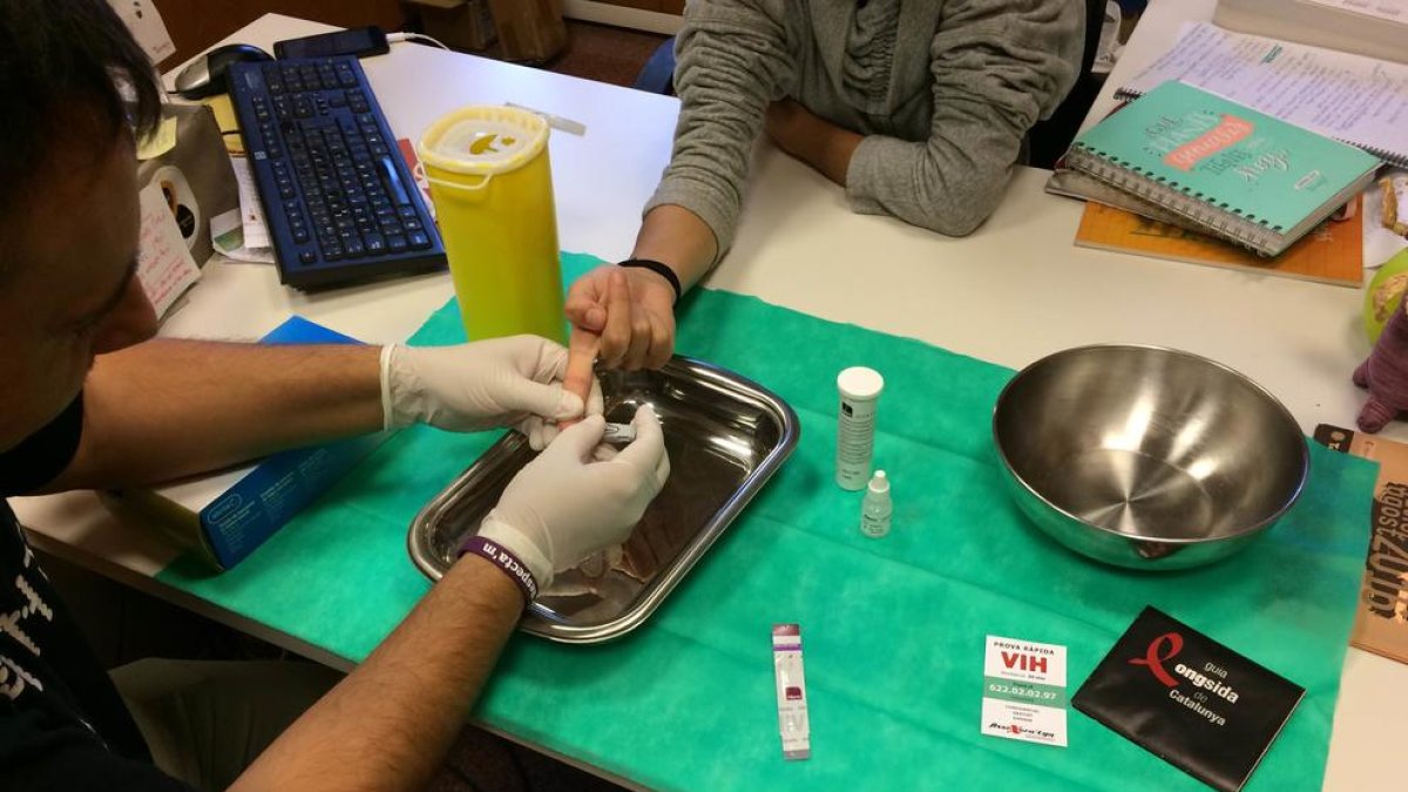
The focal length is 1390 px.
depth reading for the spiral notebook located at (1224,167) = 1208 mm
the yellow sharps container range from camera = 1003 mm
camera range to the spot at (338,197) = 1247 mm
